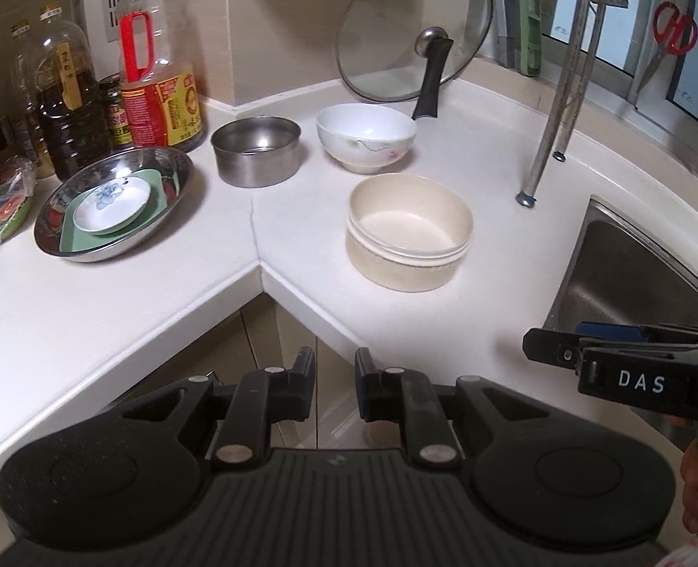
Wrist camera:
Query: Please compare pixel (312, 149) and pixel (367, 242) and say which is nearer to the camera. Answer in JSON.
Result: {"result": "pixel (367, 242)"}
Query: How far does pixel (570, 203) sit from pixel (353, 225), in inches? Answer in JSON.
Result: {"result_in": 14.8}
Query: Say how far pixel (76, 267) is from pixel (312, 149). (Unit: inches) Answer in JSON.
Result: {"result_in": 13.6}
